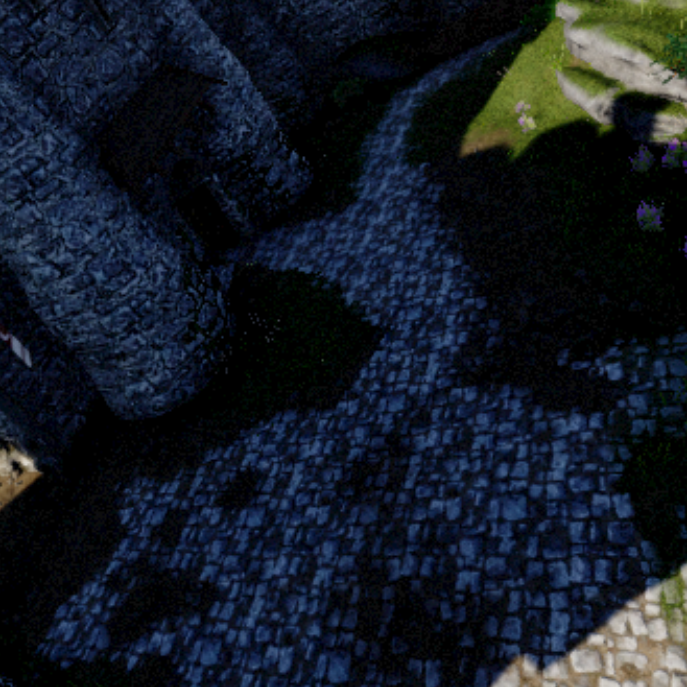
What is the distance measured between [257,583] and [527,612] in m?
5.26

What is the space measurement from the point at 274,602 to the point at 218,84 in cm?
1606

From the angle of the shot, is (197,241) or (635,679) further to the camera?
(197,241)

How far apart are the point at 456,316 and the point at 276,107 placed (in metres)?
16.2

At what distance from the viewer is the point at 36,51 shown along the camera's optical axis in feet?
50.9

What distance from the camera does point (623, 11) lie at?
17642 mm

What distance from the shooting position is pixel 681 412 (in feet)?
38.7

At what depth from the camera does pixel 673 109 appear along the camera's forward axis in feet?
53.3

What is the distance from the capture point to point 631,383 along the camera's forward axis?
12.6 metres

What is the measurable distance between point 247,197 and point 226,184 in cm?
123

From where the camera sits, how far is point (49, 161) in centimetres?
1482

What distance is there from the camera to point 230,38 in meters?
26.2

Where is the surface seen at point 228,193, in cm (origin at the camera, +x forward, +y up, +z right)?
(2197, 512, -396)

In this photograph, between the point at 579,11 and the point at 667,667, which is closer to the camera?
the point at 667,667

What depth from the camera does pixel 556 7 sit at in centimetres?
2058

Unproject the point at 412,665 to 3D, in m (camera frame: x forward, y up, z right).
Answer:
(10.85, -4.93, 0.99)

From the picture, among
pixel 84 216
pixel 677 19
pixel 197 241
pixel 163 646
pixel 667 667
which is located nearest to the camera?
pixel 667 667

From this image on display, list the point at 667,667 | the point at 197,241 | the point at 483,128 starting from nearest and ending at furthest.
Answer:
1. the point at 667,667
2. the point at 483,128
3. the point at 197,241

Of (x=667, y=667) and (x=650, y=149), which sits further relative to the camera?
(x=650, y=149)

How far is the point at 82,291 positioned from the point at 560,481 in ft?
38.0

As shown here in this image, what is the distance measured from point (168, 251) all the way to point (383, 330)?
20.5 ft

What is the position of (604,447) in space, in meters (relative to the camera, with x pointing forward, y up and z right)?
(11.90, -1.71, 4.34)

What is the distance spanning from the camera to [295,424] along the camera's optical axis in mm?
15978
